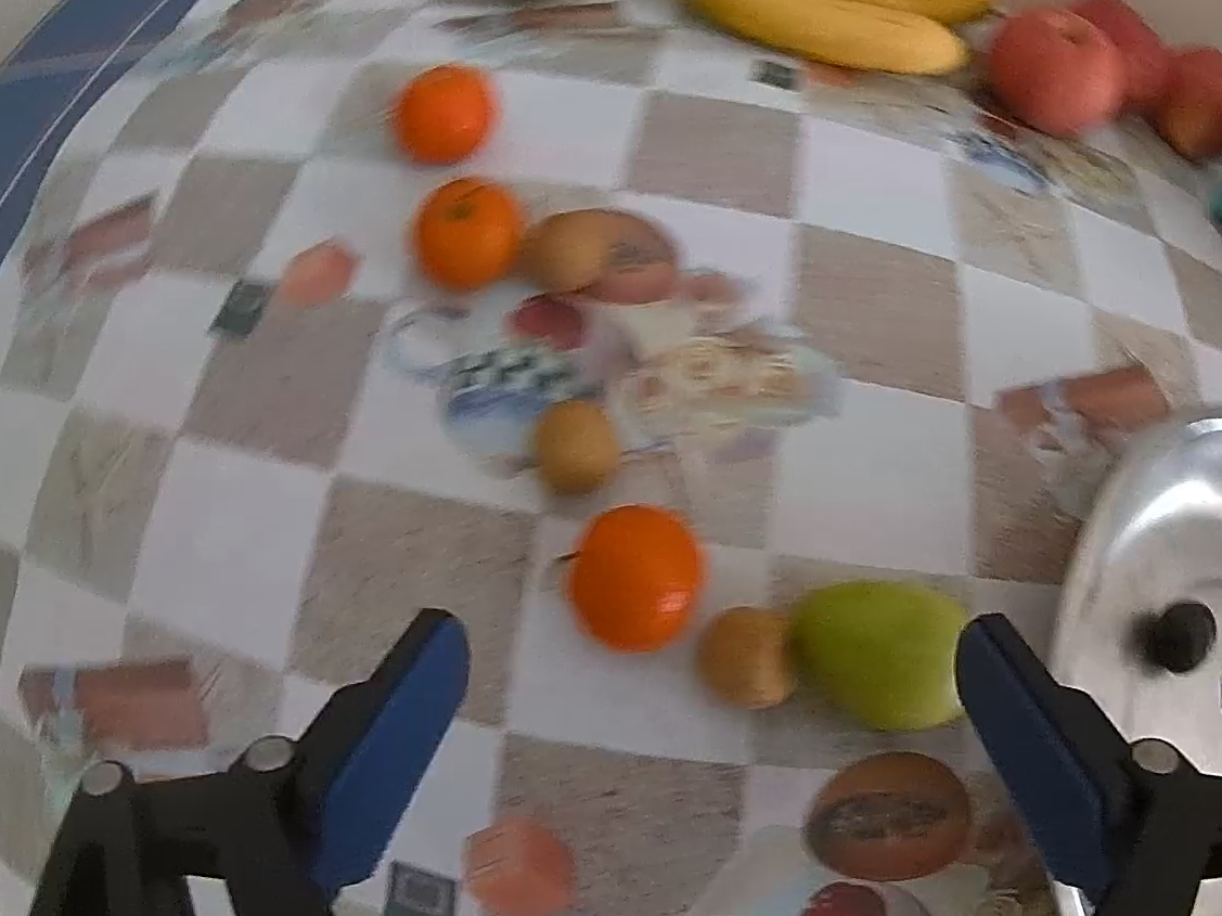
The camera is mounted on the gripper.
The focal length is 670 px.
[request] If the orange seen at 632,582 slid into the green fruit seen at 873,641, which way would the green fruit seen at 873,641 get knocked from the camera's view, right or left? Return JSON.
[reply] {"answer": "right"}
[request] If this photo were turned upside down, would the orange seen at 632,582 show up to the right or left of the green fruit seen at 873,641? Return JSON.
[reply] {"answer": "right"}
